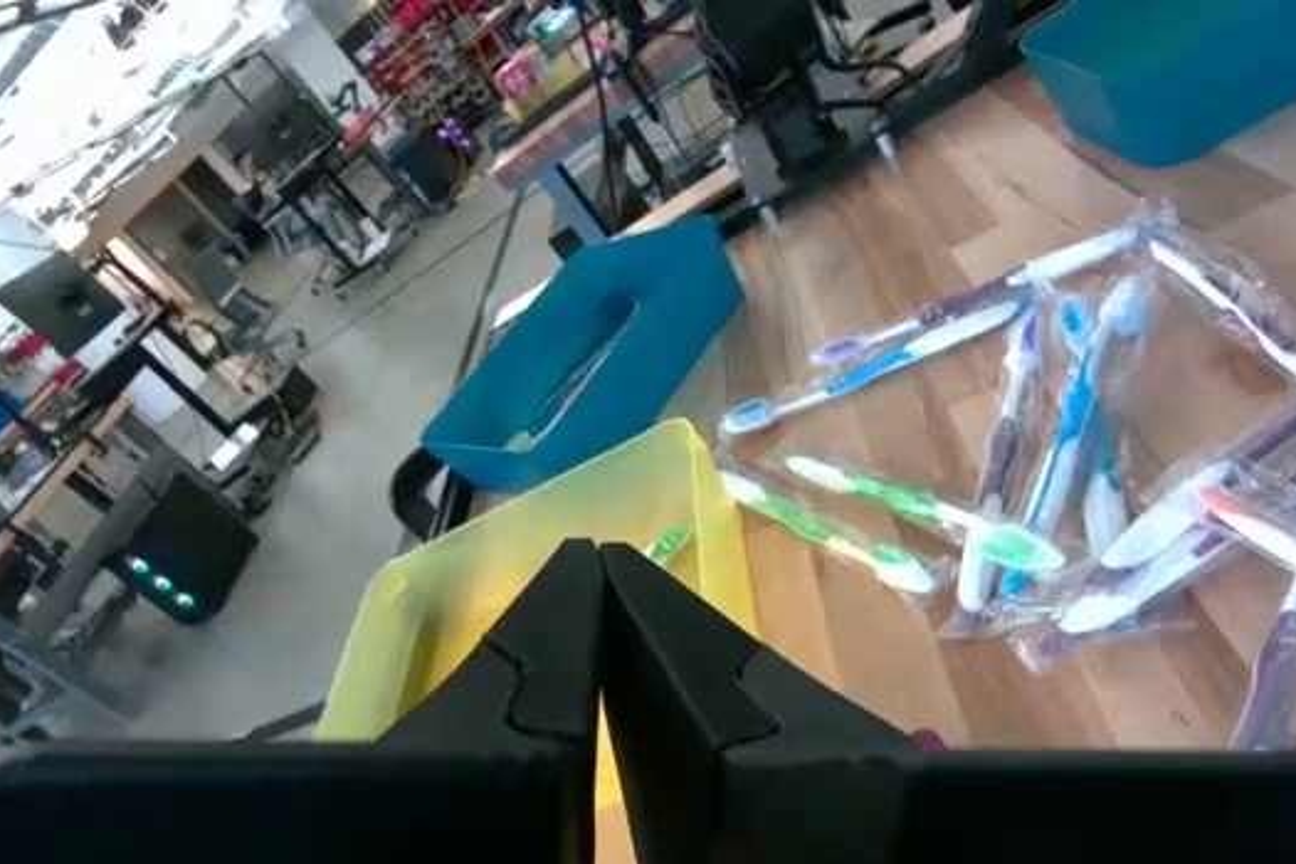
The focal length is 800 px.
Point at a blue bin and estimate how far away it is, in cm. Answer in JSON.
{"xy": [536, 386], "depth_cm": 78.6}
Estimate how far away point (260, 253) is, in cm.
607.7
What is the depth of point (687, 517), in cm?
50.5
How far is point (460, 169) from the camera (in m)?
6.492
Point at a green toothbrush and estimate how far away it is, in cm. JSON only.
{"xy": [1018, 551], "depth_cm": 32.0}
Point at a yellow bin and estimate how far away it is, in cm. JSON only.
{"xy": [645, 490], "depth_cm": 50.1}
